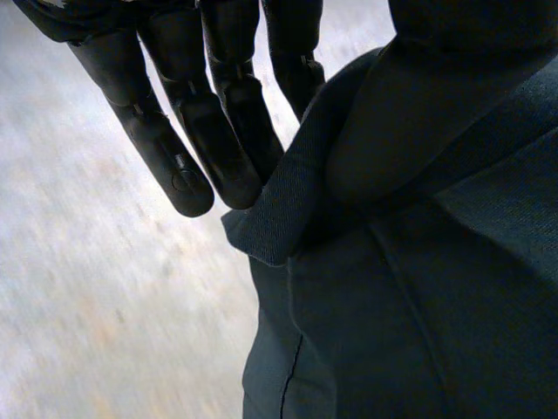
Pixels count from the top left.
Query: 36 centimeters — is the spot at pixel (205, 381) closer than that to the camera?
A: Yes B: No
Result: B
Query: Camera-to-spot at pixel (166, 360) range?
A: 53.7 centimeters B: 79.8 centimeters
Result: A
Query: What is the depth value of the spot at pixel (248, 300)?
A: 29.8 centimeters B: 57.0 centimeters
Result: B
